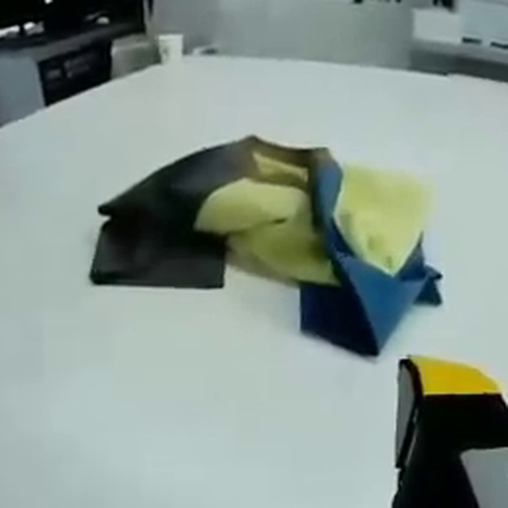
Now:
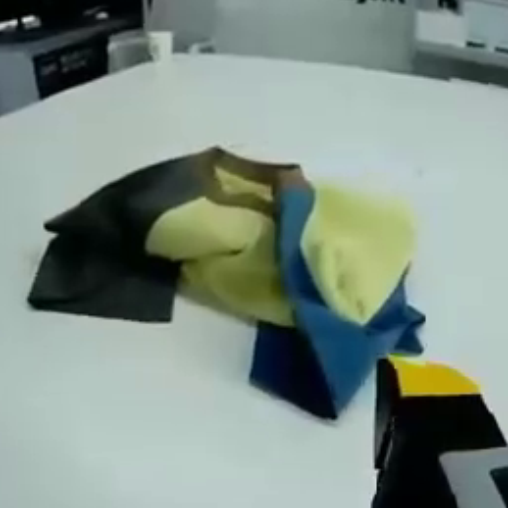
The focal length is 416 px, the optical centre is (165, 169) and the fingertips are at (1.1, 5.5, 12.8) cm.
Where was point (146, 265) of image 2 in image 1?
[195, 240]
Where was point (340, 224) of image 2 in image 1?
[365, 198]
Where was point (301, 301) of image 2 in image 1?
[342, 256]
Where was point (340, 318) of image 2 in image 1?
[375, 269]
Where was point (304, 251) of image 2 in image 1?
[336, 220]
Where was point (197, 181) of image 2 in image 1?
[238, 165]
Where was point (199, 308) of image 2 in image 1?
[246, 275]
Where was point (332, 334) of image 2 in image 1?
[370, 282]
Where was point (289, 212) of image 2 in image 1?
[323, 187]
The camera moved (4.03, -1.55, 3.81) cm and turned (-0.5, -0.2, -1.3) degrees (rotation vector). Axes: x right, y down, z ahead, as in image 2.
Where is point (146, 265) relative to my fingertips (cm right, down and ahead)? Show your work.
In image 1: (195, 240)
Lens distortion: small
Corrected for the turn = (195, 240) rotated by (0.5, 0.2, 1.3) degrees = (195, 237)
Disparity in x = 195 - 146 = 49 px
Pixels from centre = 195 - 165 = 30 px
Depth = (focal length * move right - pixels from centre * move ahead) / disparity = (416 * 4.03 - 30 * 3.81) / 49 = (1676.48 - 114.3) / 49 = 1562.18 / 49 = 31.9 cm
Right of the camera ~ -1.5 cm
Down from the camera ~ 7.6 cm
From the fingertips = (right, down, depth) - fingertips = (-1.5, 7.6, 31.9) - (1.1, 5.5, 12.8) = (-2.6, 2.1, 19.1) cm
Between the fingers? no
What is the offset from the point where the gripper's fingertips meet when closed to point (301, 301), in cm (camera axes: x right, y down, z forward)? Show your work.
In image 1: (342, 256)
Lens distortion: large, but it mostly cancels out here
Corrected for the turn = (342, 256) rotated by (0.5, 0.2, 1.3) degrees = (341, 256)
Disparity in y = 256 - 301 = -45 px
Pixels from centre = 256 - 169 = 87 px
Depth = (focal length * move down - pixels from centre * move ahead) / disparity = (416 * (-1.55) - 87 * 3.81) / (-45) = (-644.8 - 331.47) / (-45) = -976.27 / (-45) = 21.7 cm
Right of the camera ~ 7.6 cm
Down from the camera ~ 7.4 cm
From the fingertips = (right, down, depth) - fingertips = (7.6, 7.4, 21.7) - (1.1, 5.5, 12.8) = (6.5, 1.9, 8.9) cm
Between the fingers? no
